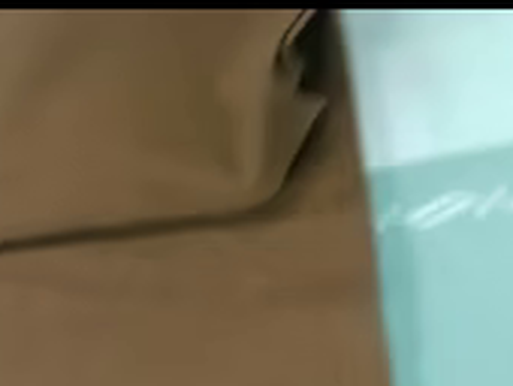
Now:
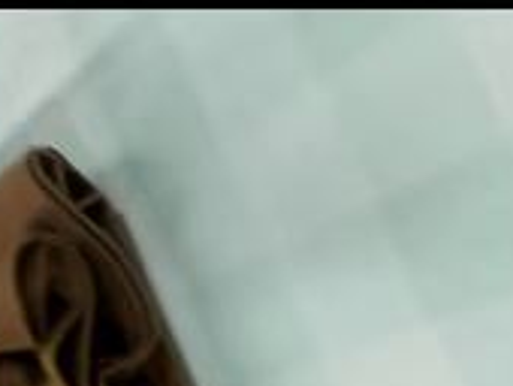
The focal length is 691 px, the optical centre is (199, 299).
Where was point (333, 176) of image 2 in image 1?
out of view
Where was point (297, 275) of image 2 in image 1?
out of view
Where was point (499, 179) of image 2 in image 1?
out of view
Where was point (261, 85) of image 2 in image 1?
out of view
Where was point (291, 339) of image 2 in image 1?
out of view
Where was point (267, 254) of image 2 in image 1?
out of view
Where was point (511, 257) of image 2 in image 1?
out of view
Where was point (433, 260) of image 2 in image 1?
out of view
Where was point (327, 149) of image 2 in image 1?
out of view
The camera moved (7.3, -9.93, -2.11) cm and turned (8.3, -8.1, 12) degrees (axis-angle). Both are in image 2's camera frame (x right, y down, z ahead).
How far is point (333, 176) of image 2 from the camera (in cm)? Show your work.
Match in image 1: out of view, so can't triangulate
Estimated depth: about 20.8 cm
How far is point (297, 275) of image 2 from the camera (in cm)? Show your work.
Match in image 1: out of view, so can't triangulate
Estimated depth: about 22.6 cm
